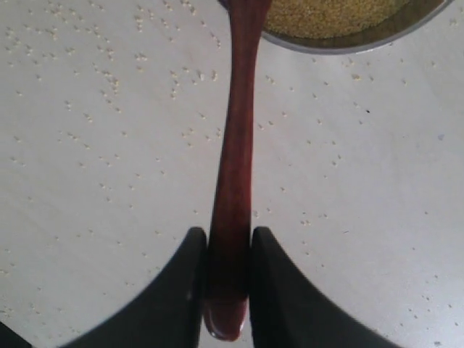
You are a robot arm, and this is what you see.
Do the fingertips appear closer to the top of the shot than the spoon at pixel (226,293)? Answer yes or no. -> Yes
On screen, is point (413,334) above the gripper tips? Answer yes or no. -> No
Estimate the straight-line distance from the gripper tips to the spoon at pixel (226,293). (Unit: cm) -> ~1.8 centimetres
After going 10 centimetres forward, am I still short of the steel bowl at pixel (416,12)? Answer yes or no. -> No
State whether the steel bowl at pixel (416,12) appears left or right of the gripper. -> Right
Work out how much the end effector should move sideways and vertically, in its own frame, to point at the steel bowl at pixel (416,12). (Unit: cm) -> Right 8.7 centimetres; up 7.7 centimetres
